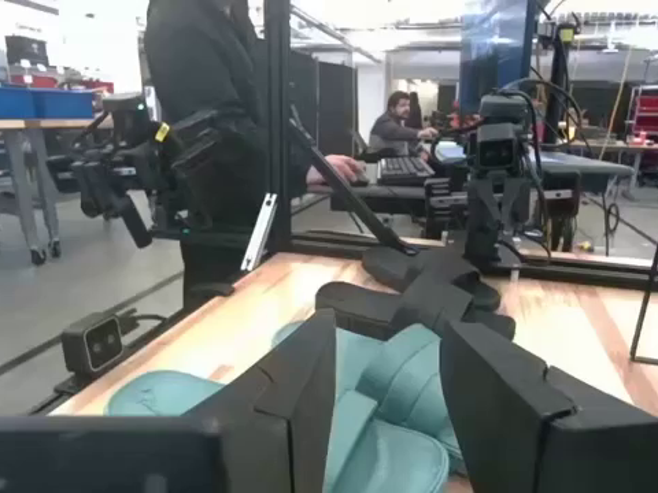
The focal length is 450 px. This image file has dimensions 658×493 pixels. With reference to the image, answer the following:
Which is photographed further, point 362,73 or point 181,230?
point 362,73

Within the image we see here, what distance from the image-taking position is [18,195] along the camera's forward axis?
126.40 inches

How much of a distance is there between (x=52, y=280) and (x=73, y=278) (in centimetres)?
11.9

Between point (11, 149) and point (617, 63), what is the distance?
5594 mm

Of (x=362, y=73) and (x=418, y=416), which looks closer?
(x=418, y=416)

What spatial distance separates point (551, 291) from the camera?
0.671m

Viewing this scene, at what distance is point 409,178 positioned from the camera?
1.170 metres

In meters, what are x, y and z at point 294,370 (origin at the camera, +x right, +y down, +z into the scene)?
(-0.006, 0.020, 0.073)

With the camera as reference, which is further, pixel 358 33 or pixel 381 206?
pixel 358 33

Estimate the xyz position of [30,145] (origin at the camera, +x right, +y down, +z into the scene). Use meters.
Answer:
(-2.144, -0.726, 3.276)

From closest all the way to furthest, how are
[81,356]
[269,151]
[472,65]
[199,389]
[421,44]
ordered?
[199,389]
[81,356]
[269,151]
[472,65]
[421,44]

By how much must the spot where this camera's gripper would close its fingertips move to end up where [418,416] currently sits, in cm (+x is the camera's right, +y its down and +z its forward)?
(5.3, 10.8, 22.1)

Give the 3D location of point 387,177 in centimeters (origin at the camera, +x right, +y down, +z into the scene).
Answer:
(15.7, -18.5, 118.8)

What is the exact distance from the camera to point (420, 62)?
476.9 centimetres

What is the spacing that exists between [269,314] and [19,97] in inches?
130.67

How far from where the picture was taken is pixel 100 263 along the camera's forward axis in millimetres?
3302

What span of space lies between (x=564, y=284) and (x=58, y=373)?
2.047m

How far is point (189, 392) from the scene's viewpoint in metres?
0.379

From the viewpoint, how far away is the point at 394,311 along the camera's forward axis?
0.527m

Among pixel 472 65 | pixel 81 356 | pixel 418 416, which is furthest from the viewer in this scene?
pixel 472 65

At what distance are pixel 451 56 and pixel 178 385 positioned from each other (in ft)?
16.352

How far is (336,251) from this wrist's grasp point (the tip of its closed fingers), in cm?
70.6

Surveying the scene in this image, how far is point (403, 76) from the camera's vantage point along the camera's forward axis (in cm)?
484.7

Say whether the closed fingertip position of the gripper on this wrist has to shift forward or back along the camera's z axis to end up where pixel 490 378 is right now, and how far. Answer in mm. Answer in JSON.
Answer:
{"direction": "back", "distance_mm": 34}

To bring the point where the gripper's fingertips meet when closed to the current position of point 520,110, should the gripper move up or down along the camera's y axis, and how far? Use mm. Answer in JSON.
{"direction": "up", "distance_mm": 198}

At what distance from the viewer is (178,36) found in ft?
2.655

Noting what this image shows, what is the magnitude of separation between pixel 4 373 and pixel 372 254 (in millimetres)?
1967
